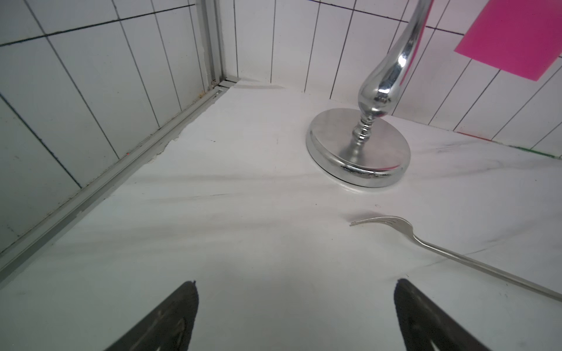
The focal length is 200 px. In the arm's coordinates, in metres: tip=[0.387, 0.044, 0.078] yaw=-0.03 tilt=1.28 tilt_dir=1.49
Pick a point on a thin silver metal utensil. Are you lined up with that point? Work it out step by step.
Thin silver metal utensil: pixel (399, 223)
Going straight down, the gripper lands at: (275, 324)
Error right in the image ≈ 0.129 m
Error up in the image ≈ 0.088 m
Image right, in the arm's axes = (cos(yaw), sin(yaw)) = (cos(-0.03), sin(-0.03)) = (1.000, -0.030)
Image up, in the arm's axes = (-sin(yaw), cos(yaw)) = (0.030, 1.000)
Move = error right × image right + error up × image up = 0.129 × (1.000, -0.030) + 0.088 × (0.030, 1.000) = (0.132, 0.084) m
Goal = tip + move = (0.387, 0.044) + (0.132, 0.084) = (0.519, 0.128) m
Length of the move = √(0.132² + 0.084²) = 0.156 m
Lined up (within 0.02 m)? 0.156 ≥ 0.02, so no
